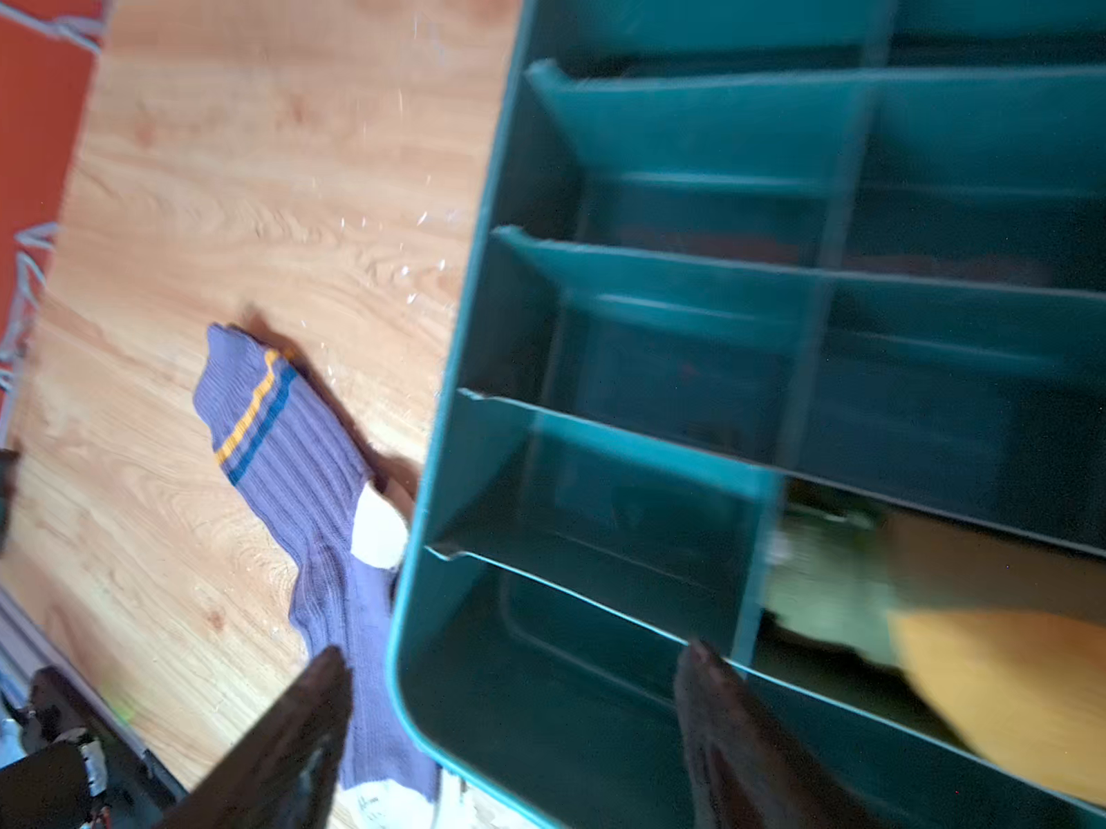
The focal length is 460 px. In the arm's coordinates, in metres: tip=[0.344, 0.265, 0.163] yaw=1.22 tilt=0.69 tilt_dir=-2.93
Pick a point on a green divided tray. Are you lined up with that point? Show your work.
Green divided tray: pixel (444, 467)
Where the gripper would land if it went straight down: (631, 542)
Error right in the picture: about -0.058 m
Error up in the picture: about 0.035 m
Picture right, in the arm's axes = (cos(yaw), sin(yaw)) = (cos(1.22), sin(1.22)) = (0.344, 0.939)
Picture up, in the arm's axes = (-sin(yaw), cos(yaw)) = (-0.939, 0.344)
Move = error right * picture right + error up * picture up = -0.058 * (0.344, 0.939) + 0.035 * (-0.939, 0.344) = (-0.053, -0.042) m
Goal = tip + move = (0.344, 0.265) + (-0.053, -0.042) = (0.291, 0.223) m
Distance to move = sqrt((-0.053)^2 + (-0.042)^2) = 0.068 m
Lined up (within 0.02 m)? 0.068 >= 0.02, so no
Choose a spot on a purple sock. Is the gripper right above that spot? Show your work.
Purple sock: pixel (293, 460)
Where the gripper would land if it went straight down: (631, 542)
Error right in the picture: about -0.214 m
Error up in the picture: about 0.036 m
Picture right, in the arm's axes = (cos(yaw), sin(yaw)) = (cos(1.22), sin(1.22)) = (0.344, 0.939)
Picture up, in the arm's axes = (-sin(yaw), cos(yaw)) = (-0.939, 0.344)
Move = error right * picture right + error up * picture up = -0.214 * (0.344, 0.939) + 0.036 * (-0.939, 0.344) = (-0.107, -0.189) m
Goal = tip + move = (0.344, 0.265) + (-0.107, -0.189) = (0.237, 0.076) m
Distance to move = sqrt((-0.107)^2 + (-0.189)^2) = 0.217 m
Lined up (within 0.02 m)? 0.217 >= 0.02, so no
